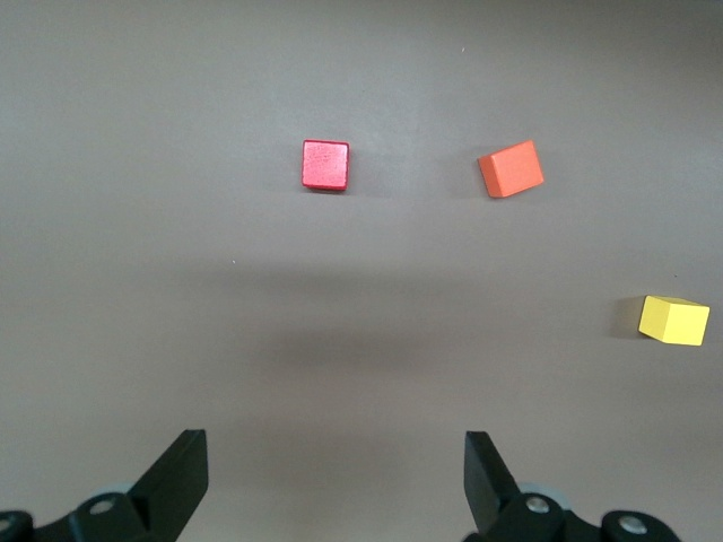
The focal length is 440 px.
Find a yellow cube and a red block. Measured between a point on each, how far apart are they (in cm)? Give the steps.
Yellow cube: at (673, 321), depth: about 52.1 cm
Red block: at (324, 164), depth: about 47.2 cm
Offset in the image plane: about 45.0 cm
Depth offset = 52.1 - 47.2 = 4.9 cm
Straight-line distance = sqrt(offset in the image plane^2 + depth offset^2) = sqrt(45.0^2 + 4.9^2) = 45.3 cm
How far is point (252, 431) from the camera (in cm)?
57.1
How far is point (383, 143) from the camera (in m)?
0.513
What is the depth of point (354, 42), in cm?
49.1
